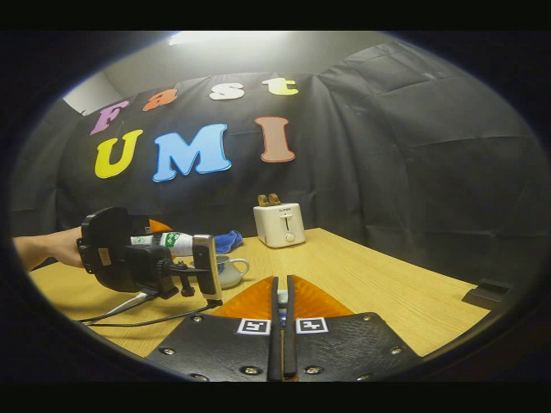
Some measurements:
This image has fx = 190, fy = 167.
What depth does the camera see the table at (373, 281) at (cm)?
24.6 cm
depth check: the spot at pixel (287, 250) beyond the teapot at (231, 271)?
yes
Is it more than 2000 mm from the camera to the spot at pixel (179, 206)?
no
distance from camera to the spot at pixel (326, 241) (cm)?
56.3 cm
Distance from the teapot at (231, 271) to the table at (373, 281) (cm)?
25.2 cm
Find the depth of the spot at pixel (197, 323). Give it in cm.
6.0 cm
